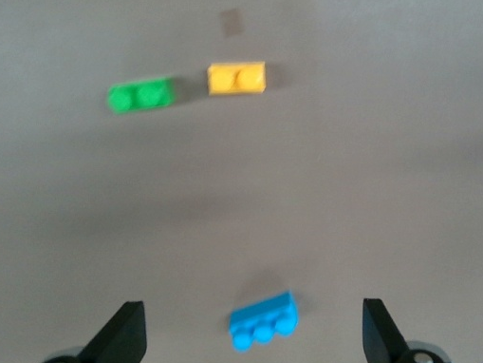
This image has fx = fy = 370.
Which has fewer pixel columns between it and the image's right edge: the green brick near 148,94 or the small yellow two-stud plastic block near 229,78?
the small yellow two-stud plastic block

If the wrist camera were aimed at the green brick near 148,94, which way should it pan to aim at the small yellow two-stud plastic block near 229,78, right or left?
right

